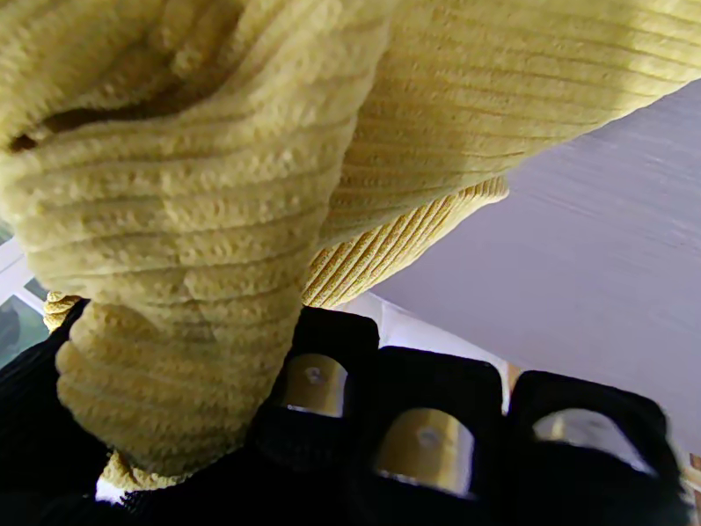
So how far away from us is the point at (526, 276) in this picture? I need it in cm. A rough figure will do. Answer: 37 cm.
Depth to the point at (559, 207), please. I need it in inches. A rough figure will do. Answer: 12 in.
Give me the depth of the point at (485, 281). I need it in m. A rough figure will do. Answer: 0.40 m.
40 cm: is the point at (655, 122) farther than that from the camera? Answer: No.
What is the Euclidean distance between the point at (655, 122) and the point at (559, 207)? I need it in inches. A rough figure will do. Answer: 3 in.
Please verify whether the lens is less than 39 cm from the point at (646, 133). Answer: Yes.
